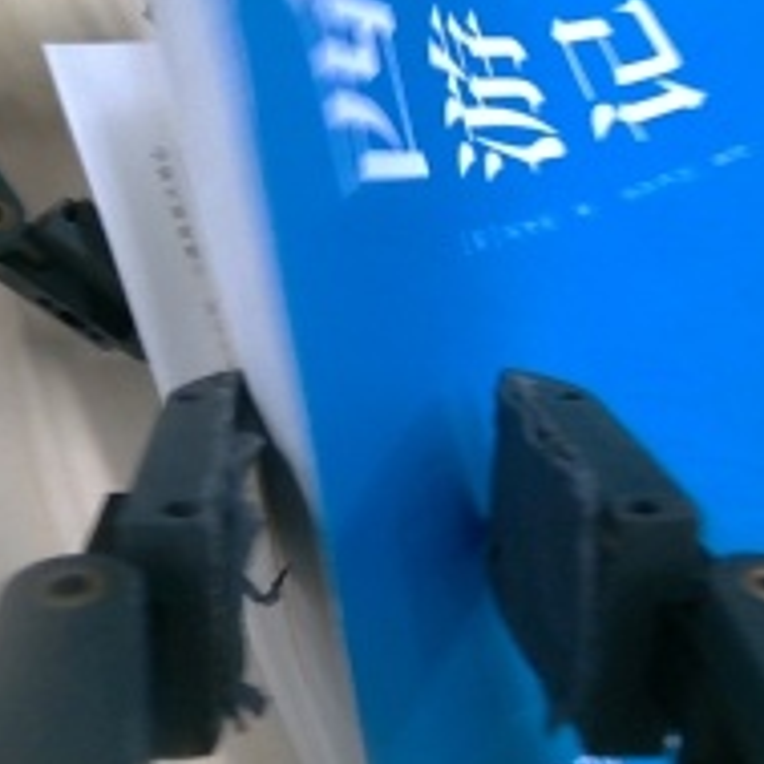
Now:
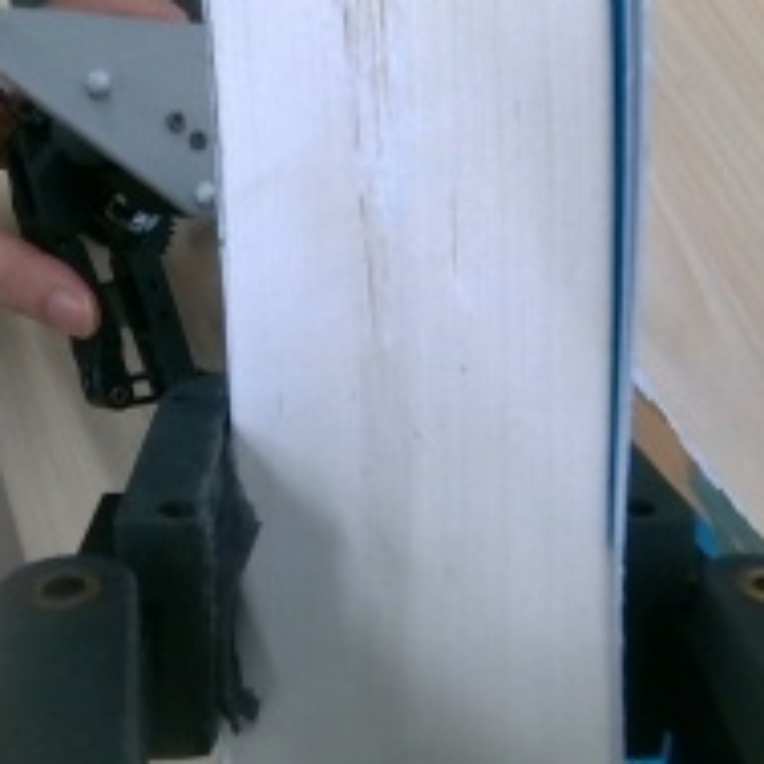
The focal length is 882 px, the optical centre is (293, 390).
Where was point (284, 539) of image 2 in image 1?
moved
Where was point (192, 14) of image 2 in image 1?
out of view
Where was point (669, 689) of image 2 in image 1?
on the gripper
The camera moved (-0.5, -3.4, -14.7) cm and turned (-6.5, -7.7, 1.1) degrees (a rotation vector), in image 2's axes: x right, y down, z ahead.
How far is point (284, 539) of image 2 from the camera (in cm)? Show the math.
Match in image 1: it moved, so can't triangulate
Estimated depth ~ 8.5 cm
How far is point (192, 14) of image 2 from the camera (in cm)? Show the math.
Match in image 1: out of view, so can't triangulate
Estimated depth ~ 24.3 cm
